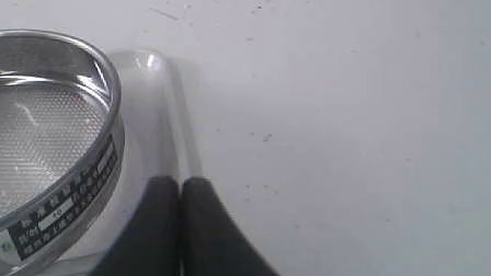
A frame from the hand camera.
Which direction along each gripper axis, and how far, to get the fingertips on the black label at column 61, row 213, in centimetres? 5.6 to the left, 8.6 down, 12.9 forward
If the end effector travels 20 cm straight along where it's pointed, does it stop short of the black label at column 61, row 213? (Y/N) N
